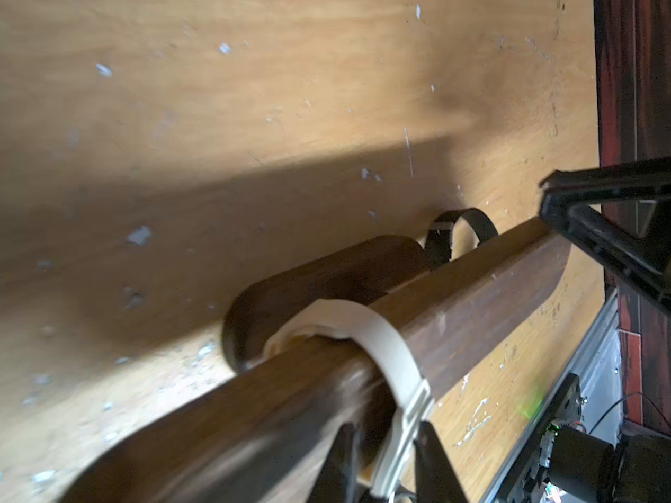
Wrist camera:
**Question:** How far are the pincers' tips from the pale rubber strap at (383,340)? (in centimetres) Number only.
**Answer:** 2.5

**Question:** Is the black strap at (439,236) positioned less than 9 centimetres from the arm's fingertips? True or false?
**Answer:** false

